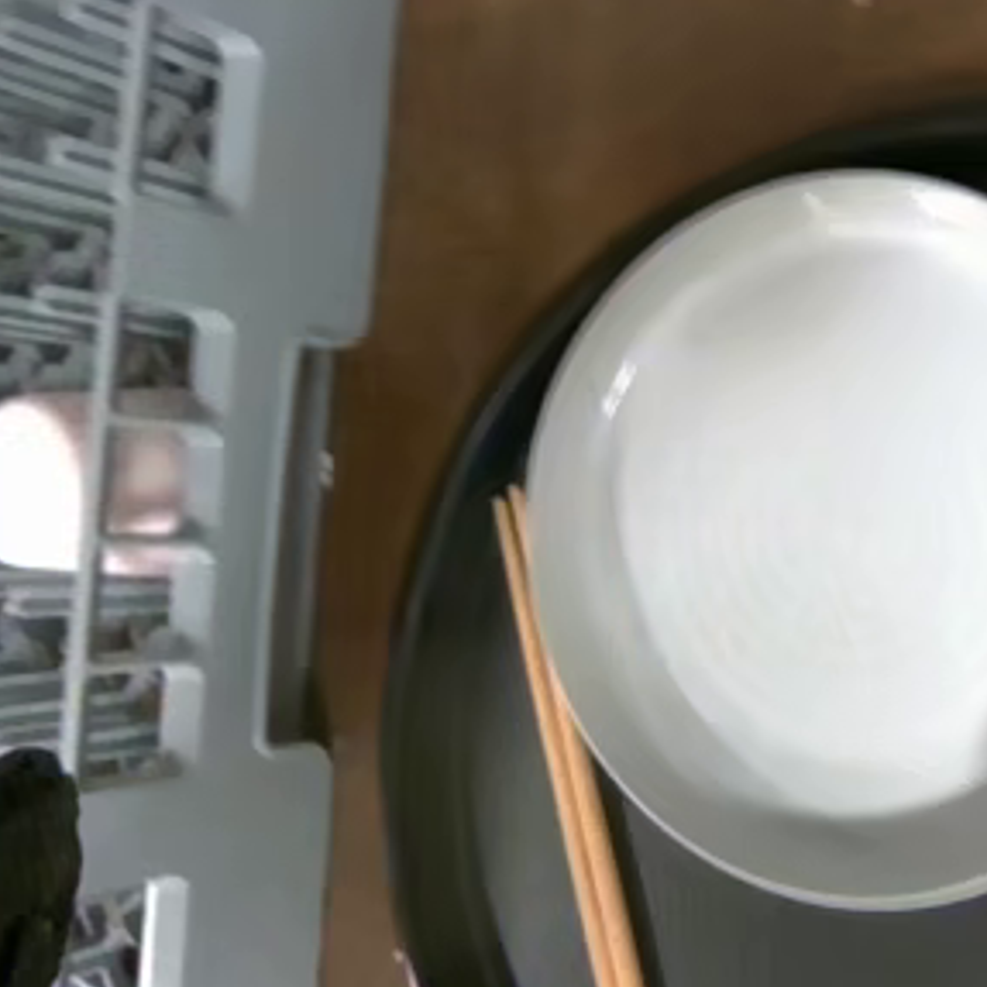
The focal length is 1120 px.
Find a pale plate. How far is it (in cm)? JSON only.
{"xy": [871, 538], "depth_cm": 29.8}
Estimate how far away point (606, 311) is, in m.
0.333
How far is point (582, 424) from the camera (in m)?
0.342
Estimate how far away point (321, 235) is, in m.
0.409
